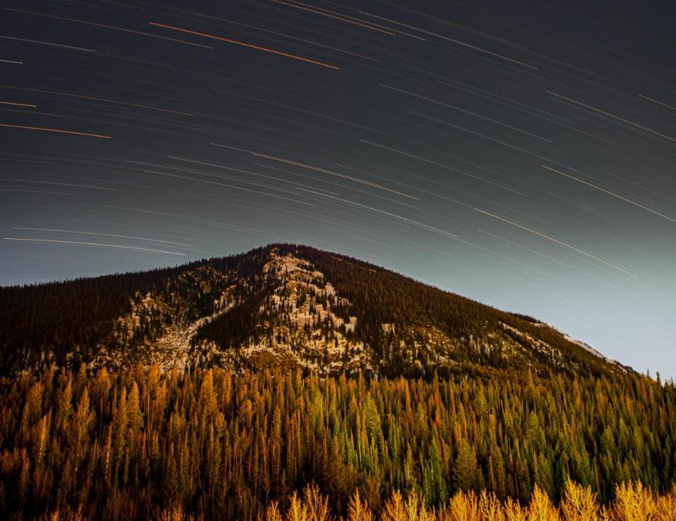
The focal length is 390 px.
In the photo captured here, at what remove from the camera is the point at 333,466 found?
82008mm

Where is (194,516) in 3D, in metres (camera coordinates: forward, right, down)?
(66.31, -23.57, 42.03)

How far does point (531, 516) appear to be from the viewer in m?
57.3

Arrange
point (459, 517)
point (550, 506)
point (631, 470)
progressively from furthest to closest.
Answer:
point (631, 470) → point (550, 506) → point (459, 517)

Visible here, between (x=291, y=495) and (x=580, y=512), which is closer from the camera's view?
(x=580, y=512)

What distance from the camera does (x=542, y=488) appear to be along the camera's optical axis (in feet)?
255

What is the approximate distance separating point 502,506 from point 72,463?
7983 centimetres

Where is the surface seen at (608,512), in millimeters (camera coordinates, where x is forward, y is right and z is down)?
(68401, 45117, 42229)

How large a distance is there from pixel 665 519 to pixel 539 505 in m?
17.7

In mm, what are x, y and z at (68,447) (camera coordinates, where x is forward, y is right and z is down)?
(79687, -53875, 37497)

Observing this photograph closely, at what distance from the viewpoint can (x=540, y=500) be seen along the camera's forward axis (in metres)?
61.0

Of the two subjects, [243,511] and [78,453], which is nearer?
[243,511]

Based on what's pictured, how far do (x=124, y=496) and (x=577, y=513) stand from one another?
246 ft

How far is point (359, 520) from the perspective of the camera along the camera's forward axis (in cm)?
5655

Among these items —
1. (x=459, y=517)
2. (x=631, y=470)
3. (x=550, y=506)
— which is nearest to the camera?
(x=459, y=517)

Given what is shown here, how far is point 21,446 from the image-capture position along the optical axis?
255 ft

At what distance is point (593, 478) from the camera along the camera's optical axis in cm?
8001

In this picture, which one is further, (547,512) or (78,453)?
(78,453)

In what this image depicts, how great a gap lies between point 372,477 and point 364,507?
39.5 feet

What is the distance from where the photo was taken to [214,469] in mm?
77357

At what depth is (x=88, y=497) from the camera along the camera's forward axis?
70963 mm

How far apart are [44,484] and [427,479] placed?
67841 millimetres

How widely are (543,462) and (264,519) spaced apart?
54873 mm
